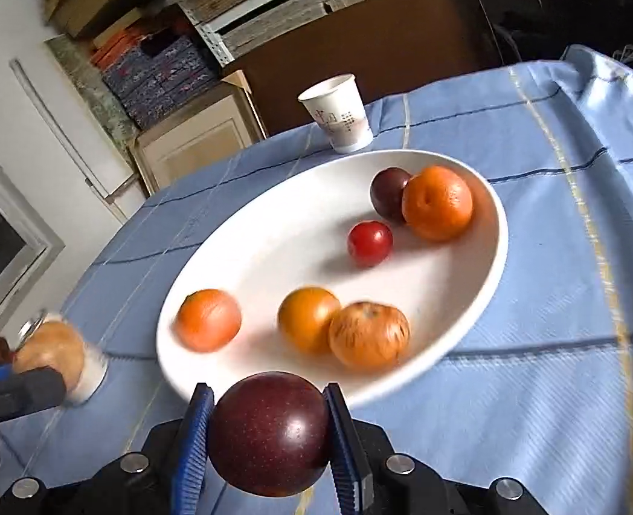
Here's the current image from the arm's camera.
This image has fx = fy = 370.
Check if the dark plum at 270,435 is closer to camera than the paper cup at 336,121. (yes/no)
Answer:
yes
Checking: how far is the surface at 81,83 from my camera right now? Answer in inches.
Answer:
52.2 in
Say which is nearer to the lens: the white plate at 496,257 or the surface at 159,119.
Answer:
the white plate at 496,257
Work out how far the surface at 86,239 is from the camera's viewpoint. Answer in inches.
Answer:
52.7 in
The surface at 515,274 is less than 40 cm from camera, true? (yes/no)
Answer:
yes
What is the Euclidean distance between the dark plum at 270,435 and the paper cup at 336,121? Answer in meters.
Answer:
0.391 m
